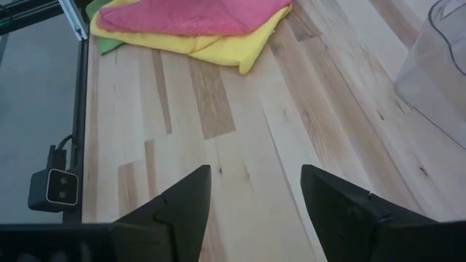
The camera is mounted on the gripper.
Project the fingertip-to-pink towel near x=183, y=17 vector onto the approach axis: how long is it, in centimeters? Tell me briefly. 33.9 centimetres from the fingertips.
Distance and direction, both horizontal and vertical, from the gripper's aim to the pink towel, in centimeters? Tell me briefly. Move the gripper 9.5 centimetres left and 9.7 centimetres up.
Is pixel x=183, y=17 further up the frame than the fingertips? Yes.
